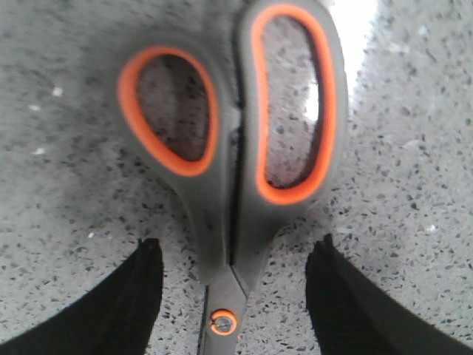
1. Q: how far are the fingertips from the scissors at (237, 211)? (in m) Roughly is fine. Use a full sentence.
Right now, the scissors at (237, 211) is 0.02 meters from the gripper tips.
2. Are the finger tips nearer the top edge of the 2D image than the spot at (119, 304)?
Yes.
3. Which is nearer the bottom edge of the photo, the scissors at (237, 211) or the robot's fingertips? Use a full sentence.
The robot's fingertips are closer to the bottom edge than the scissors at (237, 211).
